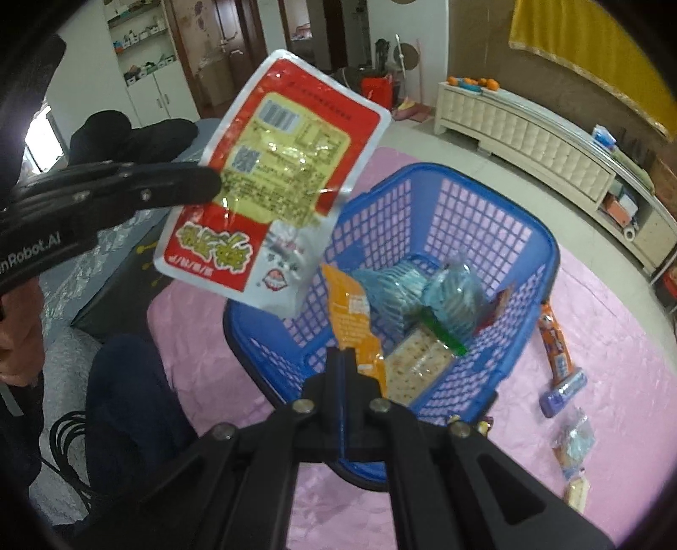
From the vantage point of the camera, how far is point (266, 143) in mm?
118

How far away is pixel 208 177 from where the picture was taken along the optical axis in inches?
3.97

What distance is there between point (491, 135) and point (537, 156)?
0.282m

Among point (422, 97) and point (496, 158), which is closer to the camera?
point (496, 158)

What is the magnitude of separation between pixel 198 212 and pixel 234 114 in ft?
0.183

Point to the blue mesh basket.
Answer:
(499, 237)

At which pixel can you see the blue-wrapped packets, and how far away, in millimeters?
[427, 293], 220 millimeters

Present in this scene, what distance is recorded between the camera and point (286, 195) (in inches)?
5.12

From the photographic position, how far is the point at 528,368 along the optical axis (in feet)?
0.679

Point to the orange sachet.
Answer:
(353, 322)

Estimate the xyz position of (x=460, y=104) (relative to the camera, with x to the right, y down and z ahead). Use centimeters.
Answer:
(66.8, -100.1, 104.8)

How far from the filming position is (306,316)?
22.9cm

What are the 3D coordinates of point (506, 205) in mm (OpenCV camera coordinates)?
(154, -75, 195)

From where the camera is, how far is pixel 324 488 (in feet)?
0.563

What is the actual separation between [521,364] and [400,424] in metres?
0.224

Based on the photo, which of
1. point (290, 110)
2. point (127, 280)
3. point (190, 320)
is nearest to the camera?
point (290, 110)

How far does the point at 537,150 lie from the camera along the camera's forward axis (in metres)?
0.897

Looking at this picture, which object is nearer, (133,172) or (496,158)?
(133,172)

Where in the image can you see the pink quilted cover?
(635, 339)

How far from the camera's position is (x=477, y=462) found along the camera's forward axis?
0.050 m

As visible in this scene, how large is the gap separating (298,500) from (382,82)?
1882 mm
